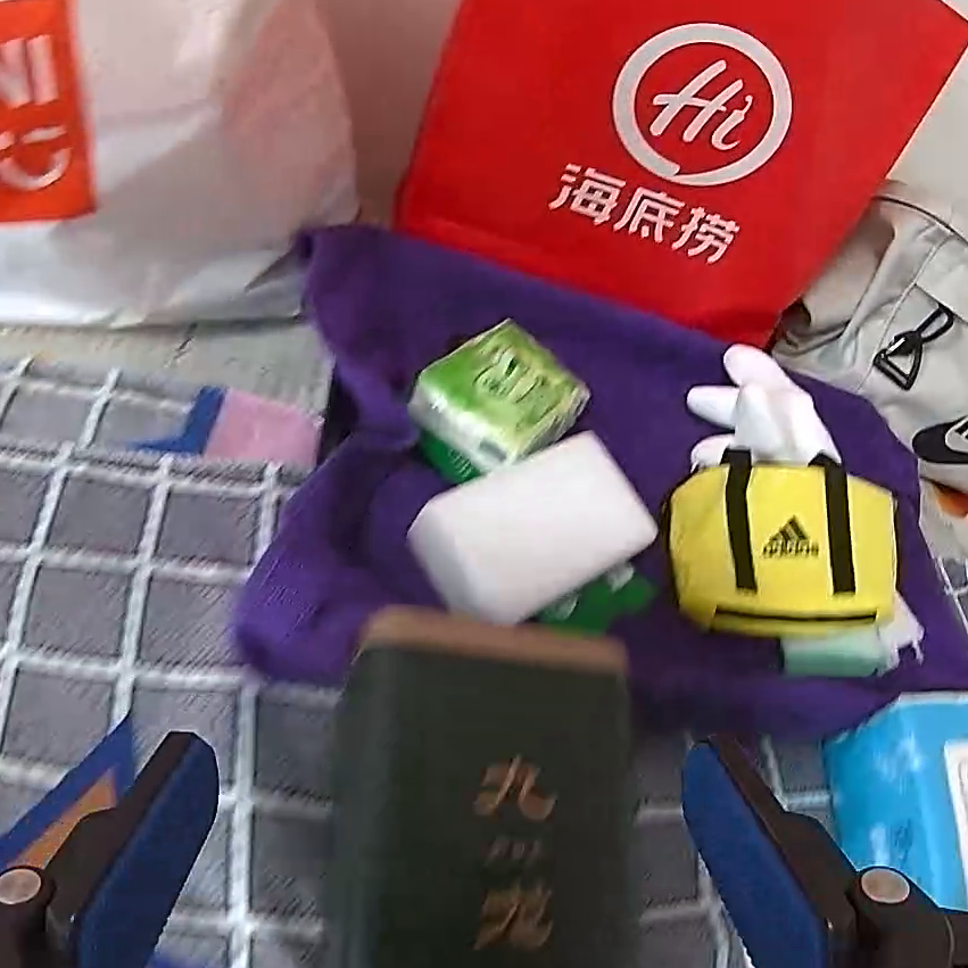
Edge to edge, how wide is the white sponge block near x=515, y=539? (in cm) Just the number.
5.0
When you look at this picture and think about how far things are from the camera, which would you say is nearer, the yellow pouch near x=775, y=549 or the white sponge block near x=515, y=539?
white sponge block
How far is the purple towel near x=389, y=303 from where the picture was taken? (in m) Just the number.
0.308
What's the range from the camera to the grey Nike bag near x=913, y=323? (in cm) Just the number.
35.3
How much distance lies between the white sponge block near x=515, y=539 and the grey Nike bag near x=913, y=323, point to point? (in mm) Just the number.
327
